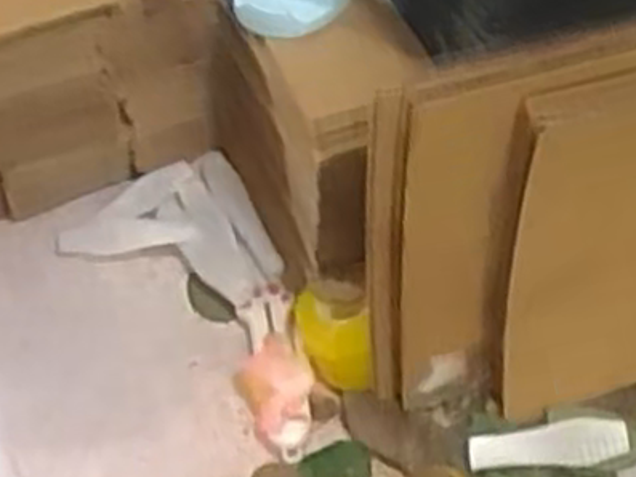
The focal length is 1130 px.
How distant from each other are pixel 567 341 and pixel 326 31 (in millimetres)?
224

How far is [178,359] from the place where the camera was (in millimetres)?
702

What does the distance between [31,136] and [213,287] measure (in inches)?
5.63

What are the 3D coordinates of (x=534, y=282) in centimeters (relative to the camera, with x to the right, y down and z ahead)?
(11.8, 2.4, 61.2)

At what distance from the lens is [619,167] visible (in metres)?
0.573

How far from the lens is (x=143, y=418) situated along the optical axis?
679 mm

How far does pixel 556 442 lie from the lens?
63.8cm

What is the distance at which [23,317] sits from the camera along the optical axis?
0.715m

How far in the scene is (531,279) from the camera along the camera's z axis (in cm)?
61.0

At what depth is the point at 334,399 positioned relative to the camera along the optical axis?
0.670m

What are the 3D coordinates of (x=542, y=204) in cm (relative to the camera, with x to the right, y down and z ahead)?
(11.6, -1.8, 57.7)

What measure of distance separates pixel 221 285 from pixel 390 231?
15.9 cm

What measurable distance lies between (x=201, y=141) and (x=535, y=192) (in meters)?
0.275

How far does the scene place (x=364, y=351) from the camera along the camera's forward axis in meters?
0.653

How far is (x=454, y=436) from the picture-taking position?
2.139 feet

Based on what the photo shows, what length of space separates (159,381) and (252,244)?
0.354 ft

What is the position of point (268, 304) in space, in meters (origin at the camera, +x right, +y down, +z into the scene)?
(-0.029, 0.040, 0.715)
